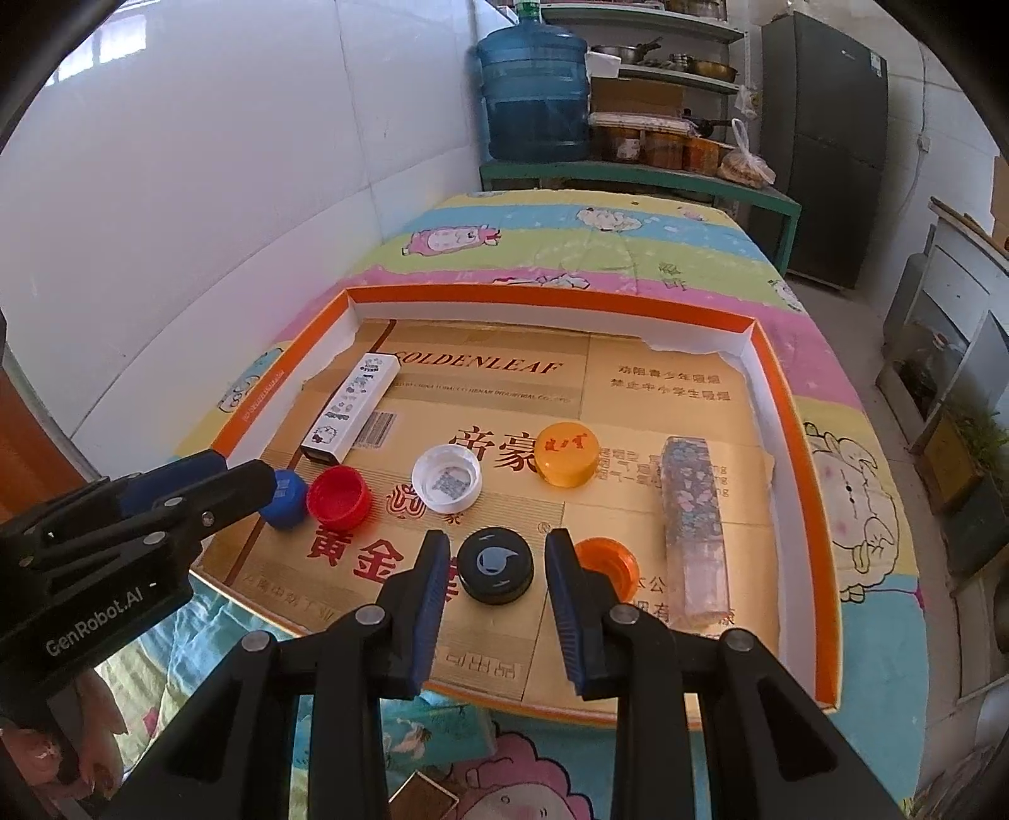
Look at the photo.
1. Moving the blue cap located at (x=285, y=511) horizontally to reach the black cap located at (x=495, y=556): right or left?
right
2. Is the measured width of the yellow cap located at (x=565, y=451) above 7 cm? Reply YES or NO.
NO
3. On the image's horizontal axis, does the blue cap located at (x=285, y=511) fall left or right of the white cap located at (x=446, y=479)?
left
4. Is the white cap located at (x=446, y=479) narrow enough to fit between gripper fingers that open to 1.4 cm? Reply YES or NO.
NO
